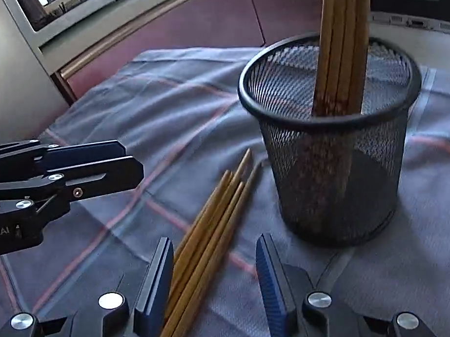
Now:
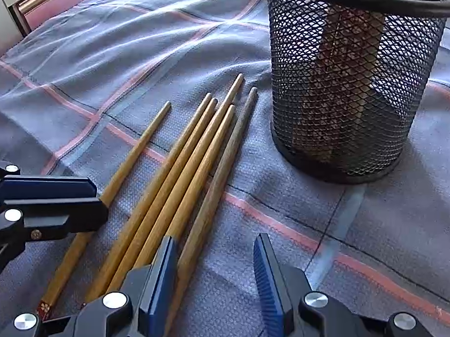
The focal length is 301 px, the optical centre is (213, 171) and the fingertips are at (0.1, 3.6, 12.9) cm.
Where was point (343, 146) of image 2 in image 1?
[328, 221]
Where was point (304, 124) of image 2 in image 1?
[299, 201]
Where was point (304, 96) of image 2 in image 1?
[298, 178]
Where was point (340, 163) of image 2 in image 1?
[330, 232]
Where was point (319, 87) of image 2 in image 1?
[309, 170]
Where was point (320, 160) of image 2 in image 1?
[313, 230]
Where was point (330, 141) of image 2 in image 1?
[319, 216]
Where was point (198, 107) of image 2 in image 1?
[218, 183]
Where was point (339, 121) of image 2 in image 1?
[325, 200]
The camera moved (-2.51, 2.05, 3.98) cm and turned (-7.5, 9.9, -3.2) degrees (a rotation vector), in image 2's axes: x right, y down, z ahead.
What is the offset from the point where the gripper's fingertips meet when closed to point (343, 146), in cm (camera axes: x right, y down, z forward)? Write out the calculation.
In image 1: (328, 221)
Lens distortion: large, but it mostly cancels out here
With the camera's turn undone = (328, 221) rotated by (7.5, -9.9, 3.2) degrees = (269, 184)
Disparity in x = 269 - 343 = -74 px
Pixels from centre = 269 - 213 = 56 px
Depth = (focal length * move right - pixels from centre * move ahead) / disparity = (301 * (-2.51) - 56 * 3.98) / (-74) = (-755.51 - 222.88) / (-74) = -978.39 / (-74) = 13.2 cm
Right of the camera ~ 6.2 cm
Down from the camera ~ -1.2 cm
From the fingertips = (right, down, depth) - fingertips = (6.2, -1.2, 13.2) - (0.1, 3.6, 12.9) = (6.1, -4.8, 0.3) cm
Between the fingers? no
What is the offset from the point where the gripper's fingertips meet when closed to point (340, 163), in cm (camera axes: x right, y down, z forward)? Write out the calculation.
In image 1: (330, 232)
Lens distortion: large, but it mostly cancels out here
With the camera's turn undone = (330, 232) rotated by (7.5, -9.9, 3.2) degrees = (270, 194)
Disparity in x = 270 - 340 = -70 px
Pixels from centre = 270 - 213 = 57 px
Depth = (focal length * move right - pixels from centre * move ahead) / disparity = (301 * (-2.51) - 57 * 3.98) / (-70) = (-755.51 - 226.86) / (-70) = -982.37 / (-70) = 14.0 cm
Right of the camera ~ 6.4 cm
Down from the camera ~ -0.4 cm
From the fingertips = (right, down, depth) - fingertips = (6.4, -0.4, 14.0) - (0.1, 3.6, 12.9) = (6.3, -4.0, 1.1) cm
Between the fingers? no
